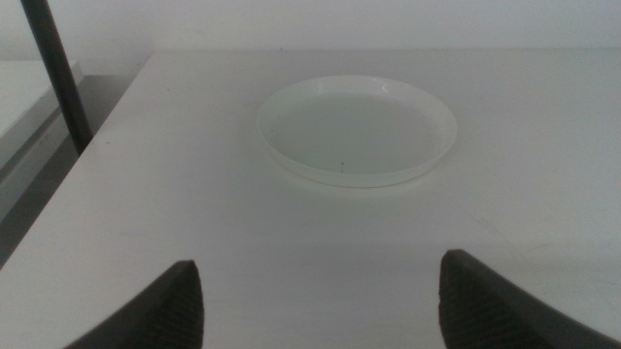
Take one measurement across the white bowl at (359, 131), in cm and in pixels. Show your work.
True size ≈ 17.8 cm
Edges: (259, 131), (456, 131)
Size in pixels = 456 - 259 = 197 px
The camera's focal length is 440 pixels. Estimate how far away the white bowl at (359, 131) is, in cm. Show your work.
Distance = focal length · true size / size in pixels = 440 · 17.8 / 197 = 39.8 cm
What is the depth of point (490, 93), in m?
0.49
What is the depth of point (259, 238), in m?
0.31
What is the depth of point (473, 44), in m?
0.59
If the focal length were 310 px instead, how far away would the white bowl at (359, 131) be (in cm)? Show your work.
Distance = focal length · true size / size in pixels = 310 · 17.8 / 197 = 28.0 cm
